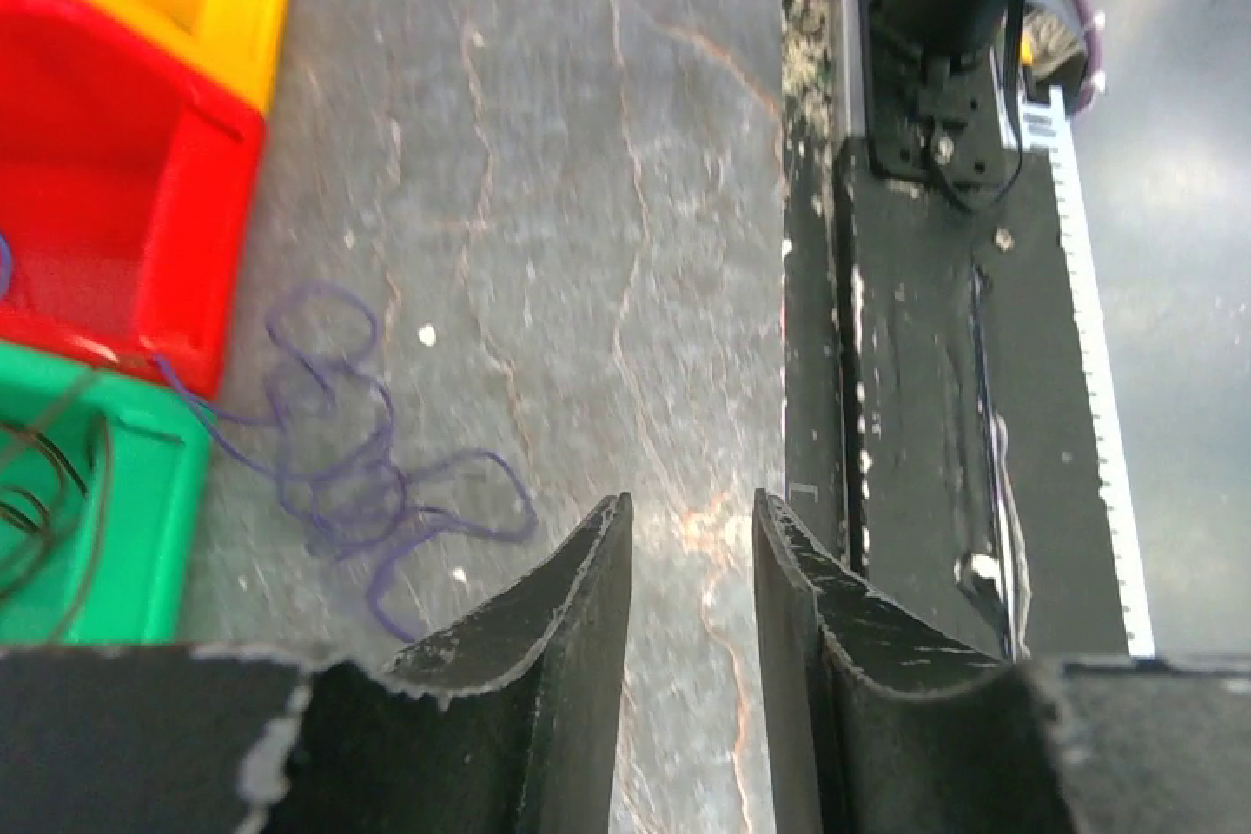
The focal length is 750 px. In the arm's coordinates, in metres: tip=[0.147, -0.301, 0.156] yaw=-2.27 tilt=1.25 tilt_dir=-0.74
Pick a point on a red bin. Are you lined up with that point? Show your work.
Red bin: at (110, 191)
Spot straight below the gripper: (646, 608)
Gap right in the picture: about -0.221 m
Gap up in the picture: about 0.157 m
Picture right, in the arm's axes = (cos(yaw), sin(yaw)) = (cos(-2.27), sin(-2.27)) = (-0.644, -0.765)
Picture up, in the arm's axes = (-sin(yaw), cos(yaw)) = (0.765, -0.644)
Move = gap right * picture right + gap up * picture up = -0.221 * (-0.644, -0.765) + 0.157 * (0.765, -0.644) = (0.262, 0.068) m
Target = tip + move = (0.147, -0.301) + (0.262, 0.068) = (0.409, -0.233) m
Distance to move = sqrt(0.262^2 + 0.068^2) = 0.271 m
Lined up (within 0.02 m)? 0.271 >= 0.02, so no
